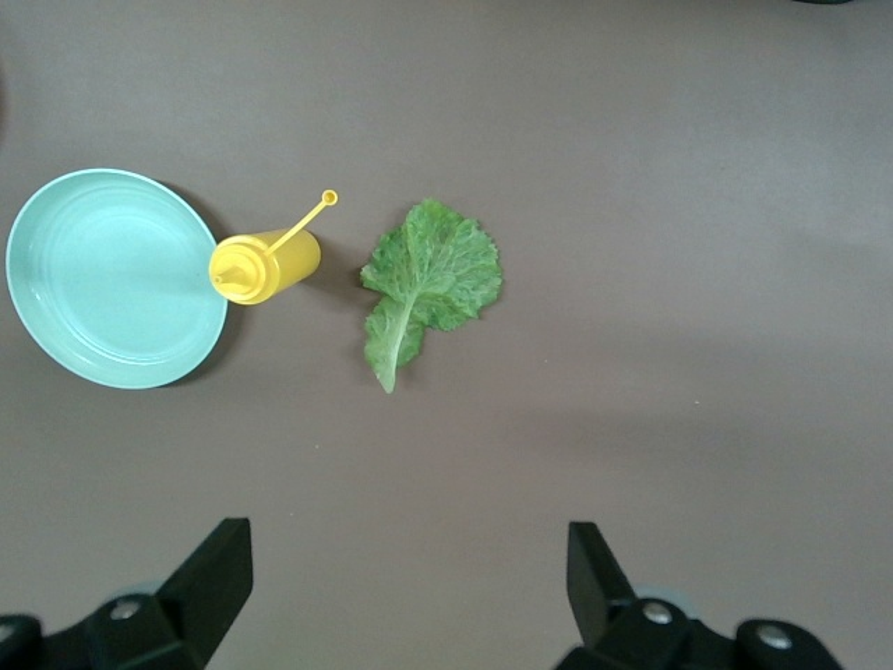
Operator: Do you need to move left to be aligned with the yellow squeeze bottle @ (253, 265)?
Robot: Yes.
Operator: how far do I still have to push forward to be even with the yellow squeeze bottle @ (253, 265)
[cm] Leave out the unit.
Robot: 19.9
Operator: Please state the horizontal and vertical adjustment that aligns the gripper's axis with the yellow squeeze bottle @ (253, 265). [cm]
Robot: left by 11.5, up by 8.4
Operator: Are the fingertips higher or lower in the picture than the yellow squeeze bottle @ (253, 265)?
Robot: Lower.
